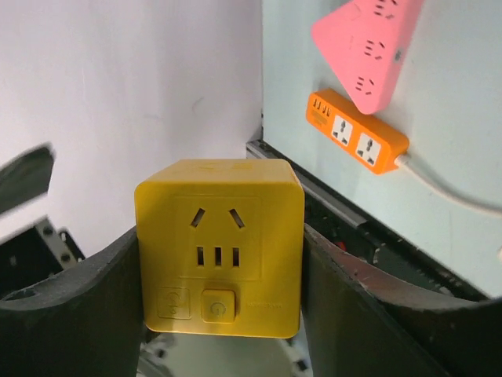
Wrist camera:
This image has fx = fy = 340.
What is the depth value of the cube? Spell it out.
Twelve centimetres.
